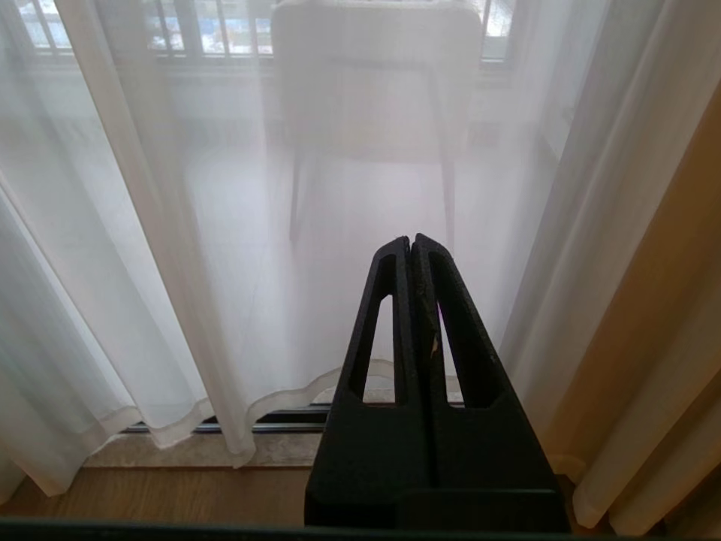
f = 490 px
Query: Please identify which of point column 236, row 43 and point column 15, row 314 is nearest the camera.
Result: point column 236, row 43
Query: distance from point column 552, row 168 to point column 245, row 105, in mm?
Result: around 433 millimeters
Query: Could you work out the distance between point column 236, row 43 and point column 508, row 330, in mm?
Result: around 678 millimeters
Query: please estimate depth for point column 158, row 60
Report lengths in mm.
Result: around 542 millimeters
